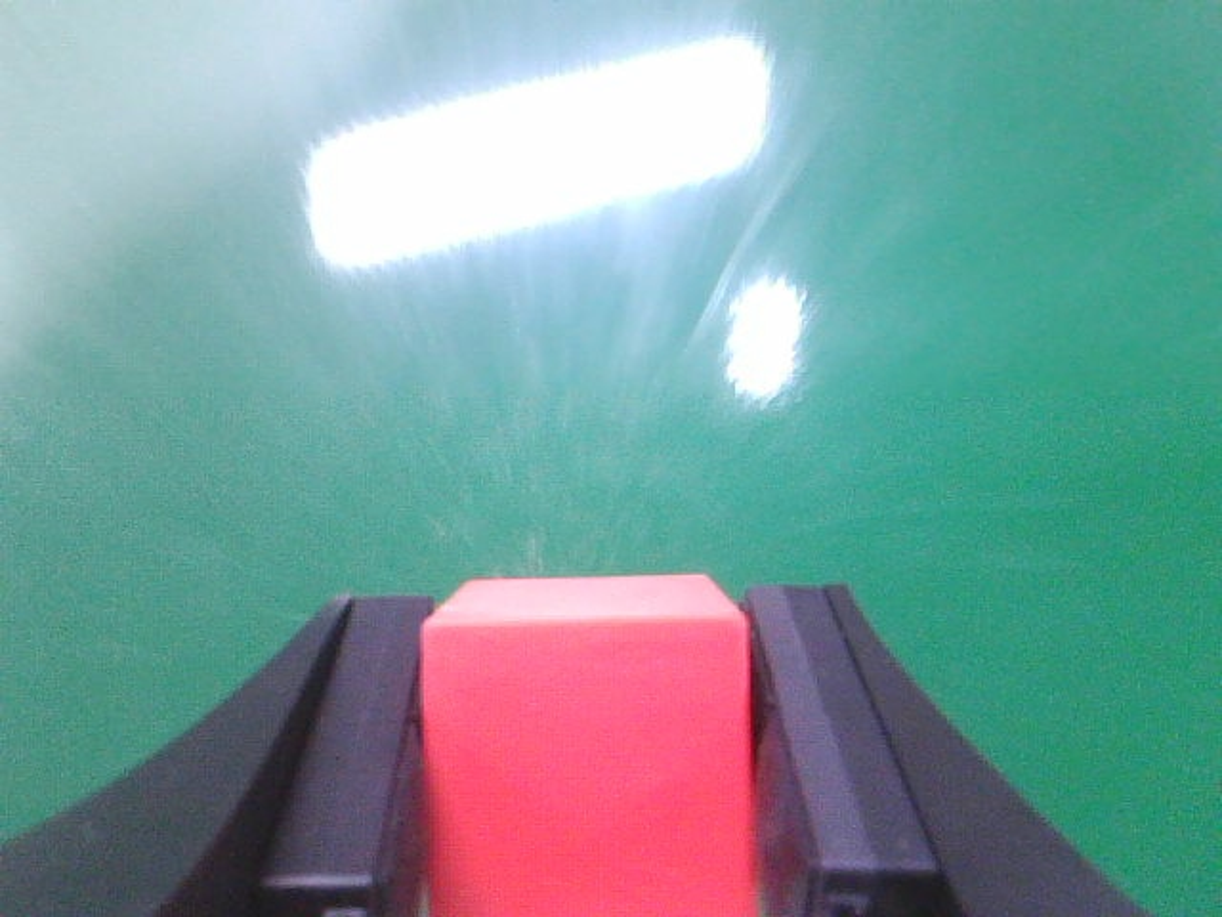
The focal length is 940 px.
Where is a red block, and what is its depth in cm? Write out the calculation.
Position in the image: (587, 702)
Endpoints: (427, 752), (749, 745)
Size in the image = √((749 - 427)² + (752 - 745)²) = 322 px
Actual size ≈ 3.3 cm
Depth = focal length · actual size / size in the image = 940 · 3.3 / 322 = 9.6 cm
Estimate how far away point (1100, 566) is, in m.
0.279
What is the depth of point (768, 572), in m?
0.287
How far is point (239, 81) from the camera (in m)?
0.354
